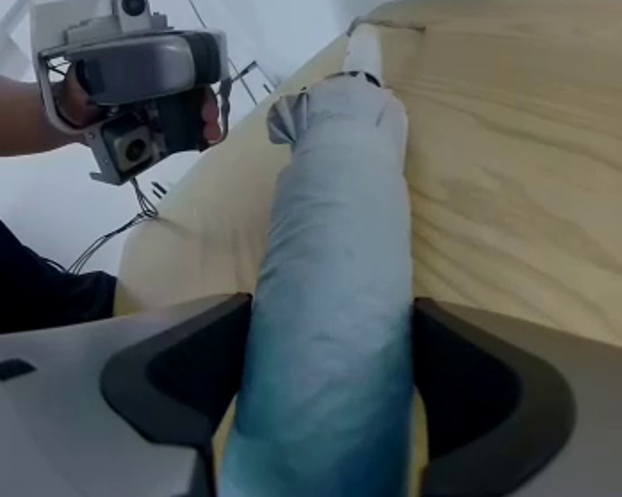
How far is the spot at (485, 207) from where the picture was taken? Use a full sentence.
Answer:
The spot at (485, 207) is at a depth of 12.1cm.
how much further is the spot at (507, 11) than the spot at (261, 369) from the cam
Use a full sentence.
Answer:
The depth gap between the spot at (261, 369) and the farther spot at (507, 11) is 7.7cm.
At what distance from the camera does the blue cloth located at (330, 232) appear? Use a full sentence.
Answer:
The estimated depth of the blue cloth located at (330, 232) from the camera is 9.7cm.
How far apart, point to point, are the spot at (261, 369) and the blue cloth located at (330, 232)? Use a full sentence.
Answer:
The actual distance between the spot at (261, 369) and the blue cloth located at (330, 232) is close to 5.0cm.
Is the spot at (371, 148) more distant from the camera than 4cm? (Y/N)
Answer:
Y
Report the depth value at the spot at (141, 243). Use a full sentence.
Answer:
The picture puts the spot at (141, 243) at a depth of 36.5cm.
